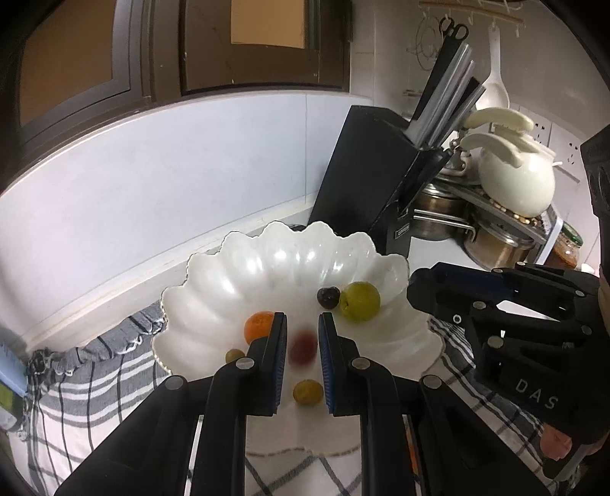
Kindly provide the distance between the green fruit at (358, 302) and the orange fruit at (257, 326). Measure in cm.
Around 11.0 centimetres
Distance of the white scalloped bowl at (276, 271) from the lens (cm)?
Around 31.9 centimetres
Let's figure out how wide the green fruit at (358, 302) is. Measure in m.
Around 0.047 metres
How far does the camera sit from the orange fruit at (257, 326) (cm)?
Around 22.5 centimetres
